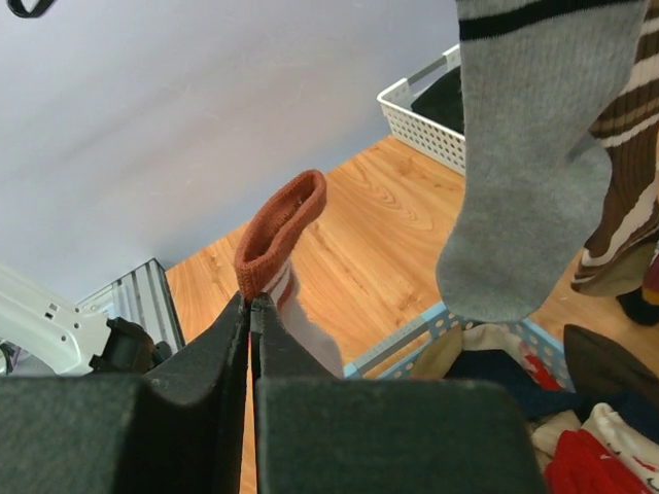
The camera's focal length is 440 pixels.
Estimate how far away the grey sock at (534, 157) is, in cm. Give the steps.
True size ≈ 8.7 cm
Endpoints: (465, 150), (611, 165)
Size in the image = sqrt((611 - 465)^2 + (165 - 150)^2) = 147 px
Distance = focal length * true size / size in the image = 440 * 8.7 / 147 = 26.0 cm
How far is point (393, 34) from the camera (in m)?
0.738
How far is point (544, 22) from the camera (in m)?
0.205
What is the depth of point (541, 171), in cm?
25.4
